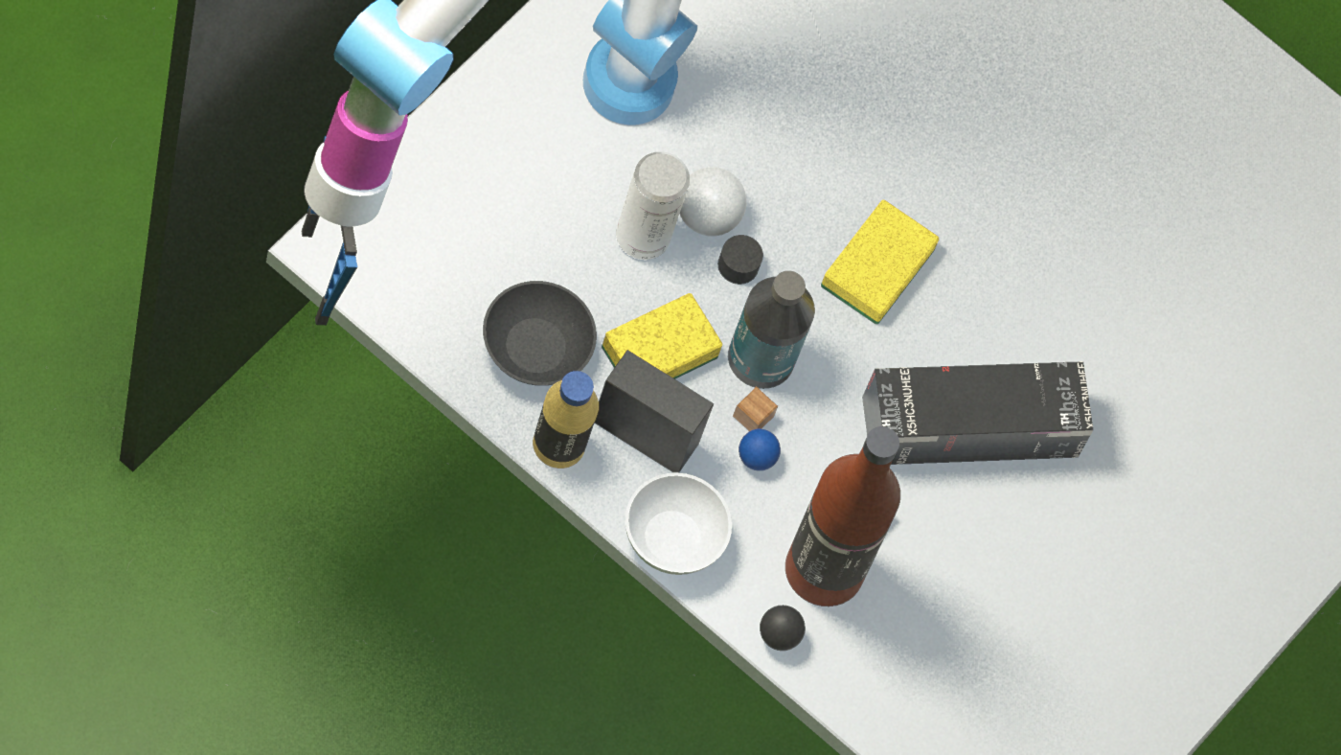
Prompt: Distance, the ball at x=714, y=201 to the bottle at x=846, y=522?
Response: approximately 1.4 ft

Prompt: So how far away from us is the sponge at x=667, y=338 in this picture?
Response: approximately 16.3 ft

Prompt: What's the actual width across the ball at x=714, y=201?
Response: approximately 0.2 ft

